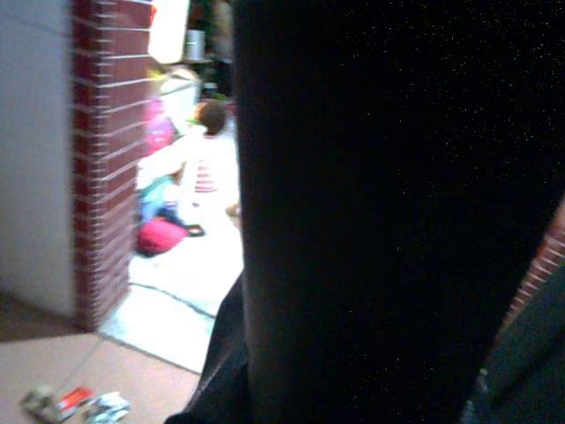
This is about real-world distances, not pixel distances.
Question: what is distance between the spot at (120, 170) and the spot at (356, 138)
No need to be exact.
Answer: 867 mm

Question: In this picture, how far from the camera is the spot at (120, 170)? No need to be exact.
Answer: 821 mm

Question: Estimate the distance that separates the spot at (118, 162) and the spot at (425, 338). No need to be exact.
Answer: 848 mm

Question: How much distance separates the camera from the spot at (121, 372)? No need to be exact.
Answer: 911 mm

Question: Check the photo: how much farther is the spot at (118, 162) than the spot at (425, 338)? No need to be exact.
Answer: 739 mm

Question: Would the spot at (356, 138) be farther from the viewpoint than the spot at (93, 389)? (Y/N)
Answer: N

